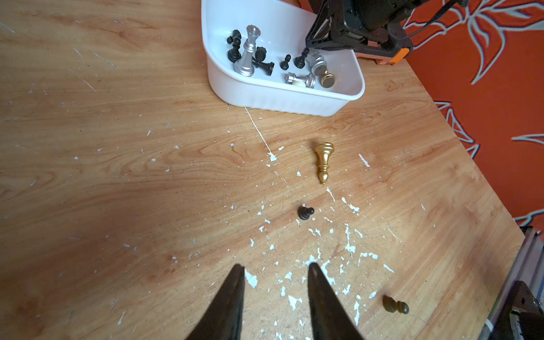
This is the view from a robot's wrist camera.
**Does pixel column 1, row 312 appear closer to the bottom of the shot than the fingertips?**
Yes.

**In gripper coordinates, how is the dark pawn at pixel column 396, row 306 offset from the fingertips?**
The dark pawn at pixel column 396, row 306 is 15.1cm right, 16.7cm down and 7.4cm forward.

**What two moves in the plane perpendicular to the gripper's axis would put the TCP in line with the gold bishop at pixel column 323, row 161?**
In the tool frame, pointing the fingers straight at the gold bishop at pixel column 323, row 161 calls for a shift of 7.1cm right and 3.5cm down.

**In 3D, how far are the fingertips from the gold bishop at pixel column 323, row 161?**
20.6cm away.

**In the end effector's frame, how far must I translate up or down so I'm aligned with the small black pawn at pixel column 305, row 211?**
For the arm to point straight at the small black pawn at pixel column 305, row 211, its up/down shift in the end effector's frame is 7.3cm down.

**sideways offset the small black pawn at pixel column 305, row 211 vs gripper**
3.8cm right, more or less.

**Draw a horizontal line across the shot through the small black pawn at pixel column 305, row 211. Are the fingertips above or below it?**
The fingertips appear below the small black pawn at pixel column 305, row 211 in the shot.

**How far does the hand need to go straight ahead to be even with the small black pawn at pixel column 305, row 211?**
That'd be 13.0cm.

